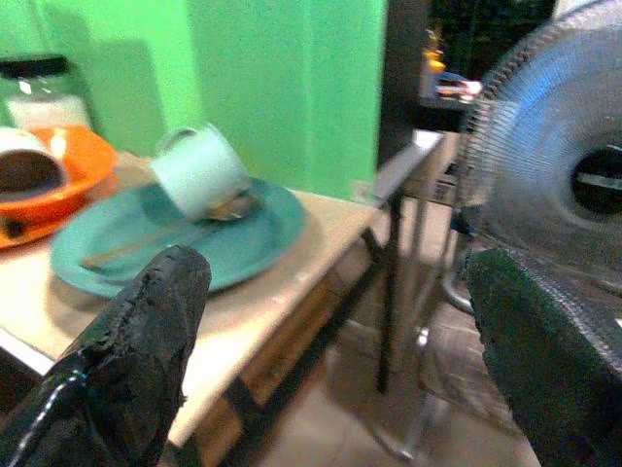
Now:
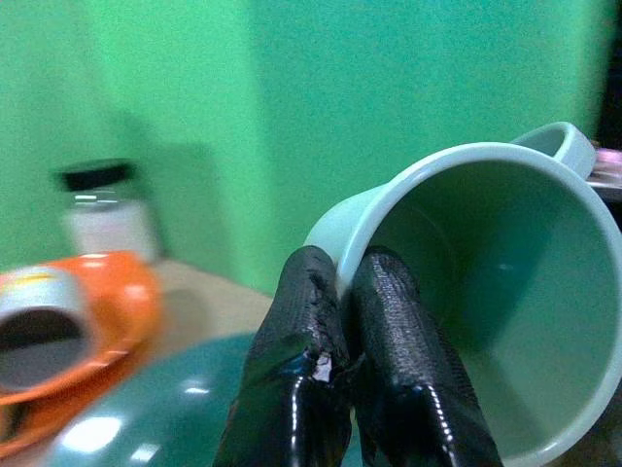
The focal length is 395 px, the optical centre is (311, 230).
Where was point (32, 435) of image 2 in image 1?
[31, 231]
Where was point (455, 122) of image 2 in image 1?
[328, 17]
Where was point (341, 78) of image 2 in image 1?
out of view
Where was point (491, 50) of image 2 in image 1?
out of view
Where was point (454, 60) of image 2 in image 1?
out of view
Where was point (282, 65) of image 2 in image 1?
out of view
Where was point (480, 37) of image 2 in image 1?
out of view
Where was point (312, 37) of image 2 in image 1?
out of view
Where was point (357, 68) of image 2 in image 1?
out of view
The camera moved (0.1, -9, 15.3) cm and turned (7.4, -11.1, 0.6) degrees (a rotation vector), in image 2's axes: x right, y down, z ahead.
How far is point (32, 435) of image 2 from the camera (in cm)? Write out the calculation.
In image 1: (31, 231)
Lens distortion: small
Without the rotation = (31, 231) rotated by (-7.4, 11.1, -0.6) degrees = (132, 282)
Disparity in y = 282 - 435 = -153 px
Pixels from centre = 282 - 230 = 52 px
Depth = (focal length * move down - pixels from centre * move ahead) / disparity = (395 * (-9) - 52 * 15.3) / (-153) = (-3555 - 795.6) / (-153) = -4350.6 / (-153) = 28.4 cm
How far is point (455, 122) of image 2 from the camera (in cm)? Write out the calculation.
In image 1: (328, 17)
Lens distortion: small
Without the rotation = (328, 17) rotated by (-7.4, 11.1, -0.6) degrees = (401, 74)
Disparity in x = 401 - 455 = -54 px
Pixels from centre = 401 - 311 = 90 px
Depth = (focal length * move right - pixels from centre * move ahead) / disparity = (395 * 0.1 - 90 * 15.3) / (-54) = (39.5 - 1377) / (-54) = -1337.5 / (-54) = 24.8 cm
